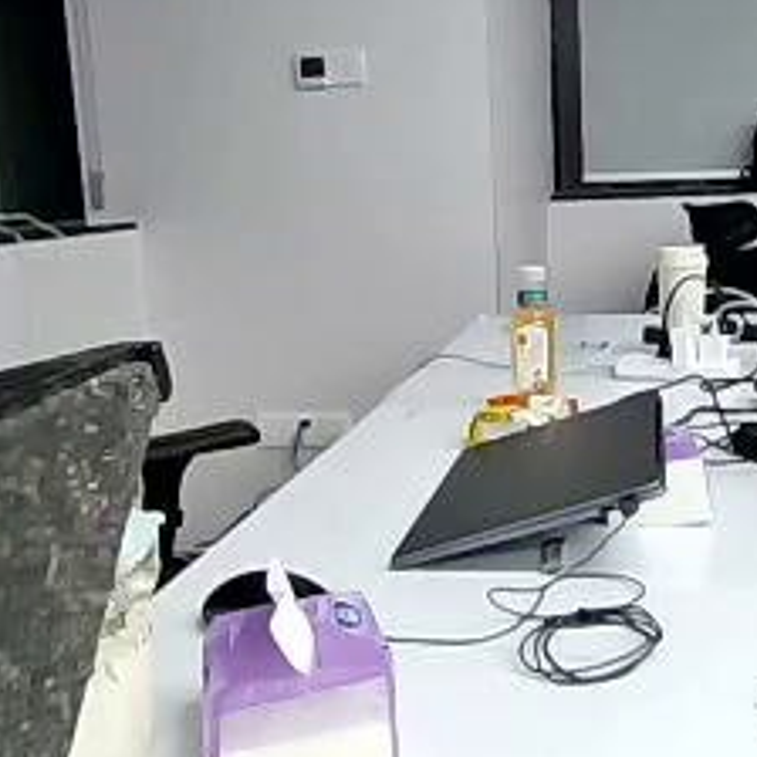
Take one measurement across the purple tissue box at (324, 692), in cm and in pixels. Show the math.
True span ≈ 9.7 cm
Opposite edges: (205, 716), (391, 679)
Apparent span = √((391 − 205)² + (716 − 679)²) = 190 px
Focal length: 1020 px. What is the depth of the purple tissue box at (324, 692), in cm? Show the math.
Distance = focal length × true span ÷ apparent span = 1020 × 9.7 ÷ 190 = 52.1 cm
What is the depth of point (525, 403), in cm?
117.8
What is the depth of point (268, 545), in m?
0.892
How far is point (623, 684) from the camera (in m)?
0.645
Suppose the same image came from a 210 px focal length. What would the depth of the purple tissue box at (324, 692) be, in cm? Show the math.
Distance = focal length × true span ÷ apparent span = 210 × 9.7 ÷ 190 = 10.7 cm
